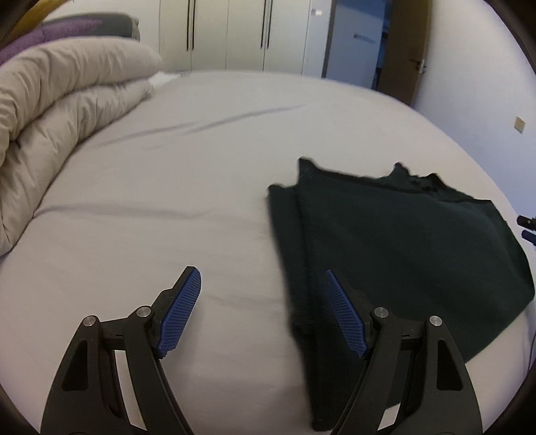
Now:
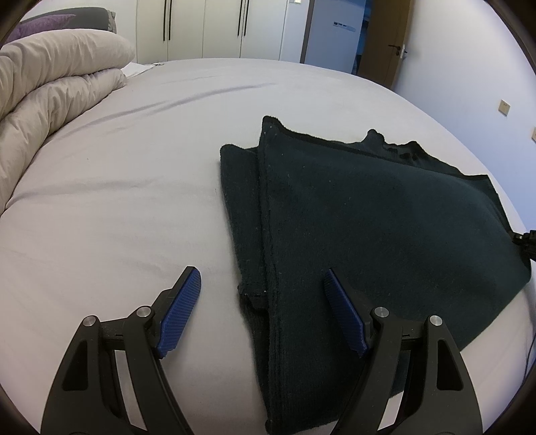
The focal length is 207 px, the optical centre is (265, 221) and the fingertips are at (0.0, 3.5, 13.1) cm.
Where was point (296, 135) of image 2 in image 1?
[329, 174]
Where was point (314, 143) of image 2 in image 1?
[346, 180]
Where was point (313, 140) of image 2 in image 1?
[345, 178]
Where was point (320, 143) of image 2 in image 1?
[351, 180]
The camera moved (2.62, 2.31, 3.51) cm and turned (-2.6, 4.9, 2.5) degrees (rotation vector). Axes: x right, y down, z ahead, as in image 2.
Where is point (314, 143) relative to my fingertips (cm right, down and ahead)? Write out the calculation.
Match in image 1: (346, 180)
Lens distortion: too large to triangulate
Depth ≈ 21.7 cm
Right of the camera ≈ 5.5 cm
Down from the camera ≈ -8.9 cm
From the fingertips = (right, down, depth) - fingertips = (5.5, -8.9, 21.7) - (0.0, 3.5, 13.1) = (5.5, -12.4, 8.6) cm
Between the fingers? no
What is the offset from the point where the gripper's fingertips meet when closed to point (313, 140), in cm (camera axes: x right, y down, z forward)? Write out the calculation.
Match in image 1: (345, 178)
Lens distortion: too large to triangulate
Depth ≈ 21.8 cm
Right of the camera ≈ 5.4 cm
Down from the camera ≈ -9.2 cm
From the fingertips = (right, down, depth) - fingertips = (5.4, -9.2, 21.8) - (0.0, 3.5, 13.1) = (5.4, -12.7, 8.7) cm
Between the fingers? no
